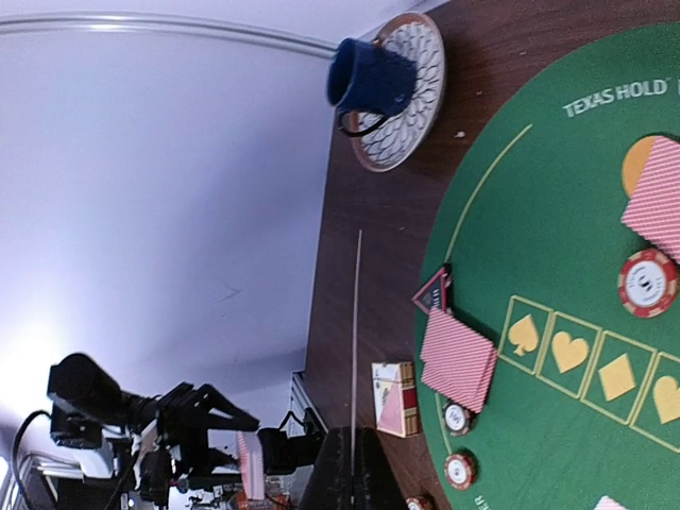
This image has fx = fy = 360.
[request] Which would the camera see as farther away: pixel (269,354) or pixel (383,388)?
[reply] pixel (269,354)
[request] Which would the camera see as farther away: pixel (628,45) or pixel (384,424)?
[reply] pixel (384,424)
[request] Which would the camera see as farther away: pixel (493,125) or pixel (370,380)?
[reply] pixel (370,380)
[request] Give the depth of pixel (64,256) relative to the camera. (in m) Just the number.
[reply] 0.563
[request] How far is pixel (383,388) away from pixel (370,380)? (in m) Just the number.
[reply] 0.074
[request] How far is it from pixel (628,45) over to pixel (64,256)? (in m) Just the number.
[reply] 0.865
